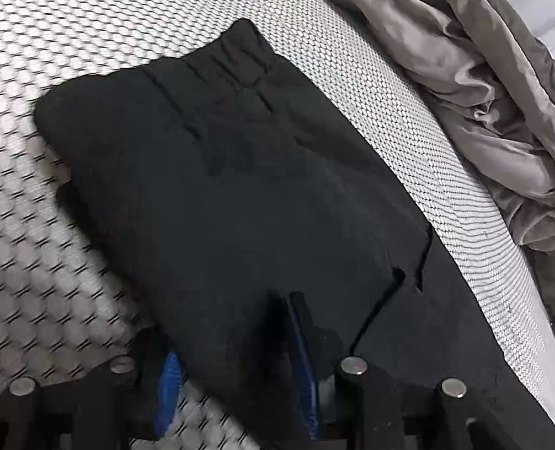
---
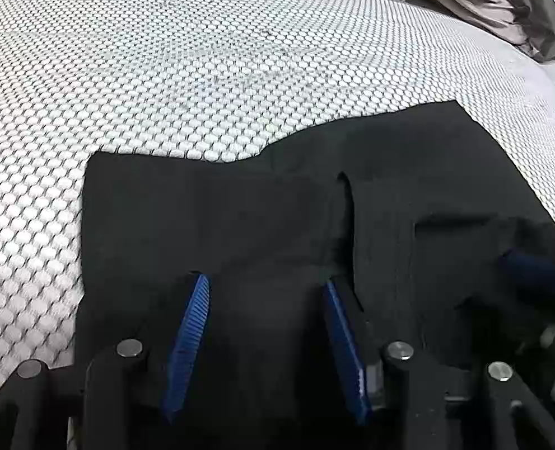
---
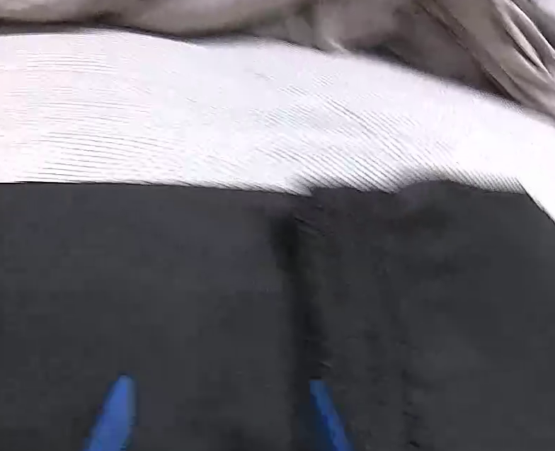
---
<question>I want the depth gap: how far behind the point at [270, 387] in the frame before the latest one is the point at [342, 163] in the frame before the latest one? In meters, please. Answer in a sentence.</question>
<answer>The distance from the camera to the point at [342, 163] in the frame before the latest one exceeds that to the point at [270, 387] in the frame before the latest one by 0.057 m.</answer>
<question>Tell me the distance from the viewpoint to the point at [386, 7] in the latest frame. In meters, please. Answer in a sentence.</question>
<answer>Looking through the camera, the point at [386, 7] in the latest frame is about 0.652 m away.</answer>
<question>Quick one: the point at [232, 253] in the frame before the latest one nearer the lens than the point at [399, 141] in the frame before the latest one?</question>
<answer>yes</answer>
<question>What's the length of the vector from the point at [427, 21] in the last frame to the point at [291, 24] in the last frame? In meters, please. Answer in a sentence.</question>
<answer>Measured in 3D, the distance from the point at [427, 21] in the last frame to the point at [291, 24] in the last frame is 0.270 m.</answer>
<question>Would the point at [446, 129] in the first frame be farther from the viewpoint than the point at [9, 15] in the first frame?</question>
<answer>yes</answer>
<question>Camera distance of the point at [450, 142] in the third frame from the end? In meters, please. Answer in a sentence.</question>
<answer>The distance between the lens and the point at [450, 142] in the third frame from the end is 0.510 m.</answer>
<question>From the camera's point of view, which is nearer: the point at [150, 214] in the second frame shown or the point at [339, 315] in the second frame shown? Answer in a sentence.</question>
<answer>Between the point at [150, 214] in the second frame shown and the point at [339, 315] in the second frame shown, the one that comes first in depth is the point at [339, 315] in the second frame shown.</answer>
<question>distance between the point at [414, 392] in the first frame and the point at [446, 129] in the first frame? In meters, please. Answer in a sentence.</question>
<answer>The point at [446, 129] in the first frame lies at a distance from the point at [414, 392] in the first frame of about 0.536 m.</answer>
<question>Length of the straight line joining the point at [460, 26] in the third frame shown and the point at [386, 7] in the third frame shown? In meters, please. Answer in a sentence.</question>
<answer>A straight line from the point at [460, 26] in the third frame shown to the point at [386, 7] in the third frame shown would be 0.155 m long.</answer>
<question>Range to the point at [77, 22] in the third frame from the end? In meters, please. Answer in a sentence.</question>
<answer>Seen from the camera, the point at [77, 22] in the third frame from the end lies at a depth of 0.160 m.</answer>
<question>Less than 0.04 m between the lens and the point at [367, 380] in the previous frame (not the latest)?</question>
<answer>no</answer>
